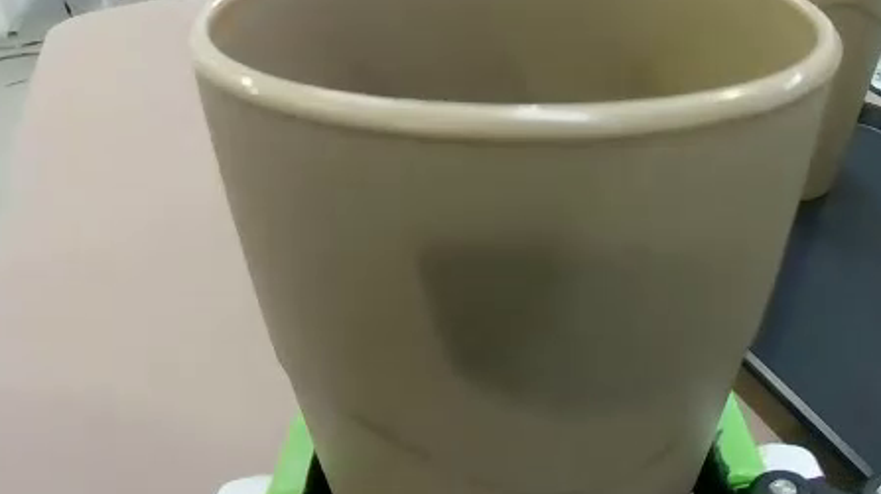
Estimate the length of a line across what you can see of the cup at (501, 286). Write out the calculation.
Actual size ~ 5.5 cm
Edges: (255, 286), (771, 286)
Apparent size = 771 - 255 = 516 px
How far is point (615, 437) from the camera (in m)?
0.07
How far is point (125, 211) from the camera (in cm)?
32.0
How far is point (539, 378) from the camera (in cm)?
6.3
